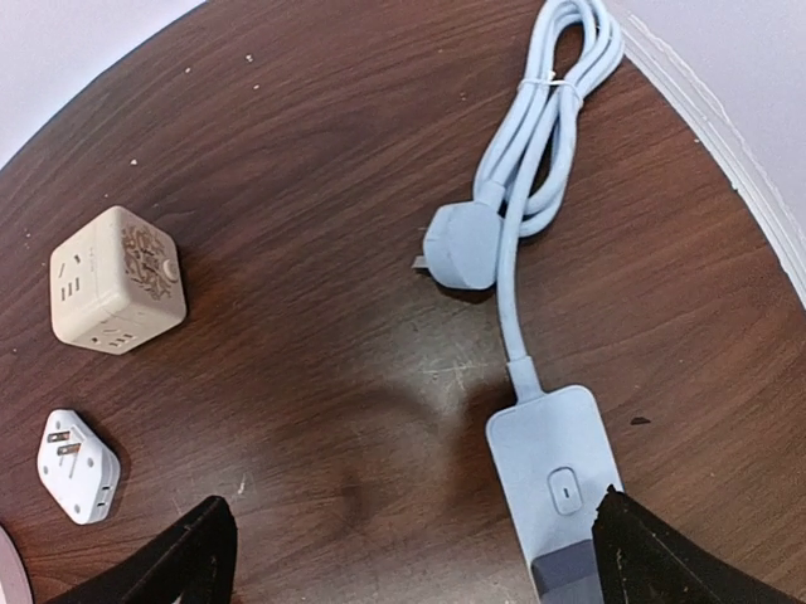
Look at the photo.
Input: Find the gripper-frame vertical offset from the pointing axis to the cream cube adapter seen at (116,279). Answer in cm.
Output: up 3.0 centimeters
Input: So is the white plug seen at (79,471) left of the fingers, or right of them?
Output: left
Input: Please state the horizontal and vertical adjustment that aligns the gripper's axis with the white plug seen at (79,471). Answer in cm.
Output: left 19.7 centimeters and down 8.1 centimeters
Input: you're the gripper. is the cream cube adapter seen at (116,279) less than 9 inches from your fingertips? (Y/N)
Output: Y
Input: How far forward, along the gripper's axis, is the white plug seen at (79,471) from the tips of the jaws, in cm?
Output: 6.7 centimeters
